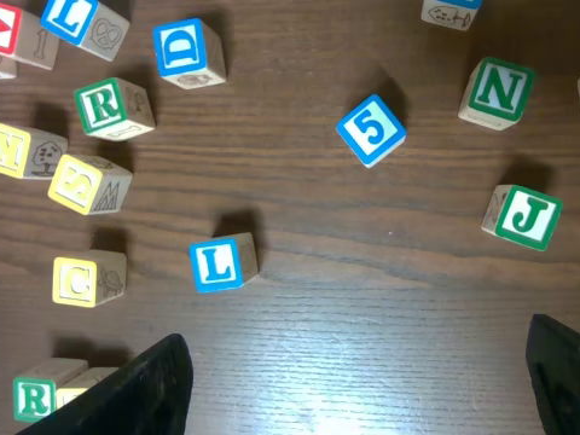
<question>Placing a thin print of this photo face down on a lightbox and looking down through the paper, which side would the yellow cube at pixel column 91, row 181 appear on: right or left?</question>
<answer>right</answer>
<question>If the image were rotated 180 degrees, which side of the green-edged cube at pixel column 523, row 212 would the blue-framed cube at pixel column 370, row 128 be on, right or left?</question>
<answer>right</answer>
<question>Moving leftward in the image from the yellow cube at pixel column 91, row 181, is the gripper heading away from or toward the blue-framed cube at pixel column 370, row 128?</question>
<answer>away from</answer>
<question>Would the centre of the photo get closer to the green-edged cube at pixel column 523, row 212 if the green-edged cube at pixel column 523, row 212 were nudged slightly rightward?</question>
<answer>no</answer>
